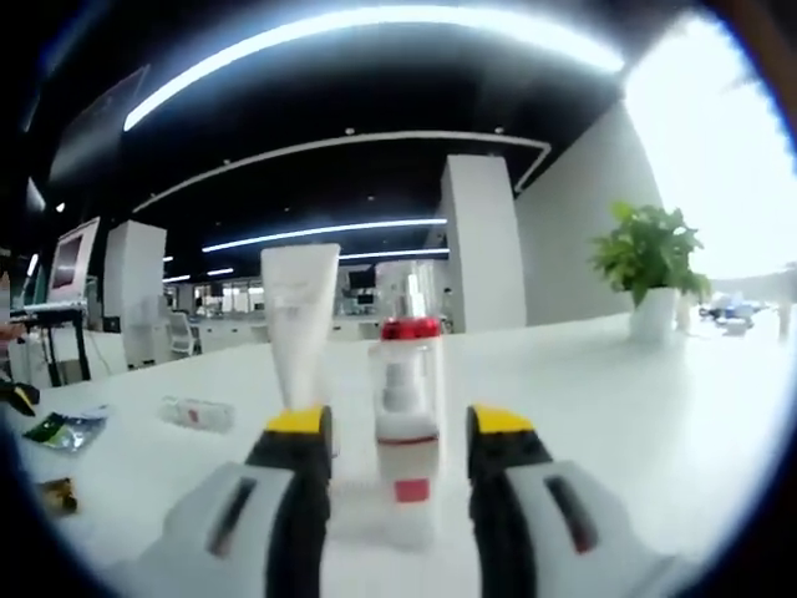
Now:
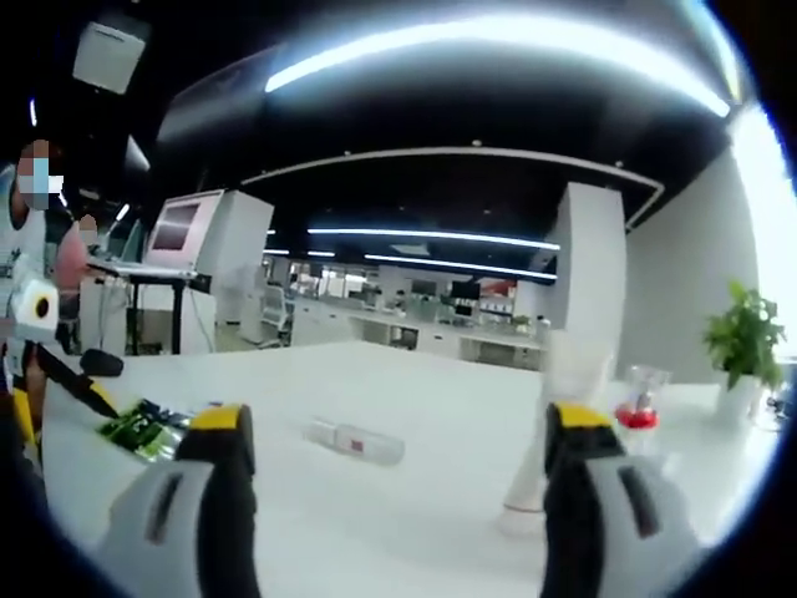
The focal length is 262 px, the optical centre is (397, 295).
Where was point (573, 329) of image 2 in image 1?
[470, 294]
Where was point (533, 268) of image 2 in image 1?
[429, 245]
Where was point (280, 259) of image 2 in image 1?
[184, 286]
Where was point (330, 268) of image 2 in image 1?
[232, 285]
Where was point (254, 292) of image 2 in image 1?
[160, 322]
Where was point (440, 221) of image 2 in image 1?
[328, 215]
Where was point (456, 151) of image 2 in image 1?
[331, 143]
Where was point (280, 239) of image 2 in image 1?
[179, 265]
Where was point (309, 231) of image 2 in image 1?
[204, 250]
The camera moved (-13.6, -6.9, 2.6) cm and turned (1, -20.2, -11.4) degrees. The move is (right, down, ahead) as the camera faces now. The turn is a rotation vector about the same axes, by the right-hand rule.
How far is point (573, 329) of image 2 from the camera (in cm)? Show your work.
Same point in image 1: (470, 294)
Lens distortion: too large to triangulate
Estimated depth ≈ 212.7 cm
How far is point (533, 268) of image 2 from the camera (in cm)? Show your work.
Same point in image 1: (429, 245)
Lens distortion: too large to triangulate
Estimated depth ≈ 425.2 cm
